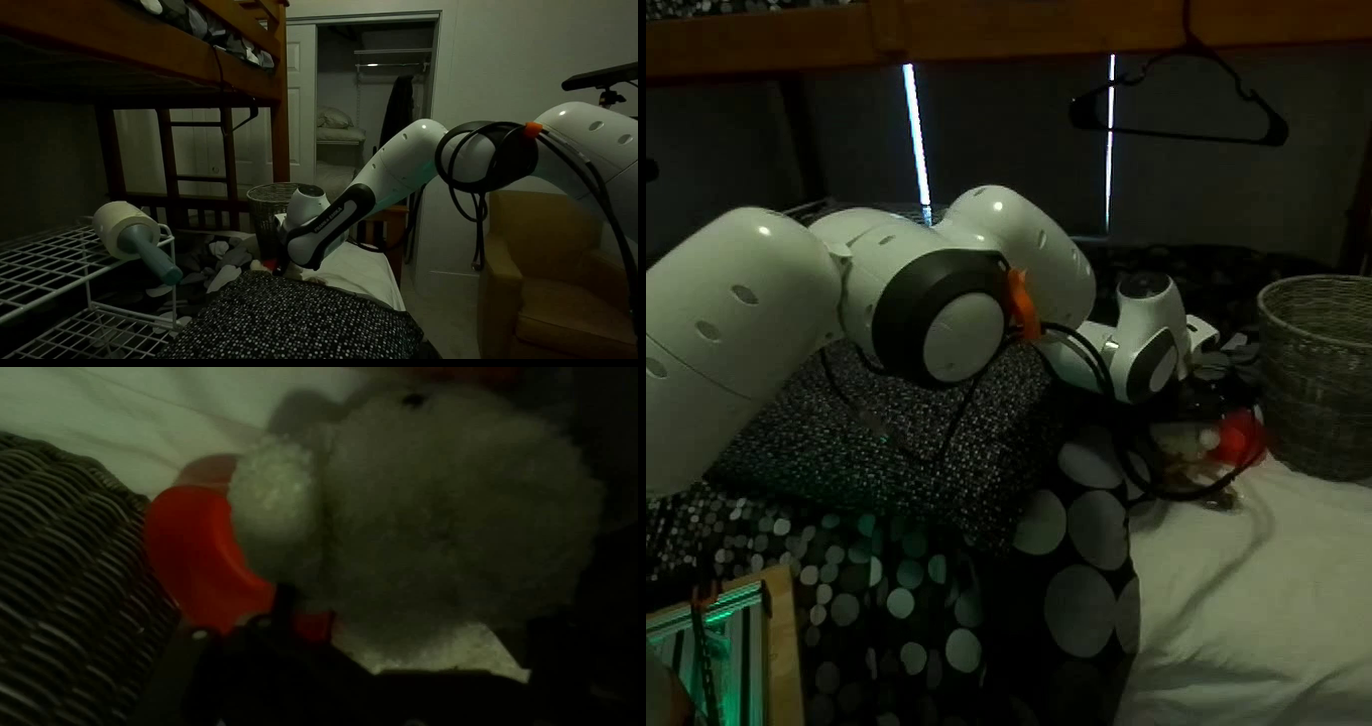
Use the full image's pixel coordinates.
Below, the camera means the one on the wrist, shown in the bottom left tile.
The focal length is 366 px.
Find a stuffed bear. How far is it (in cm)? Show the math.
Pixel: (448, 512)
Endpoints: (236, 539), (602, 486)
Apparent span = sqrt((602 - 236)^2 + (539 - 486)^2) = 370 px
True span: about 10.7 cm
Distance = focal length * true span / apparent span = 366 * 10.7 / 370 = 10.6 cm
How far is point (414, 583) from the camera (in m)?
0.121
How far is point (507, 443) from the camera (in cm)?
9.7
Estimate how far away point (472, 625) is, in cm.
14.0
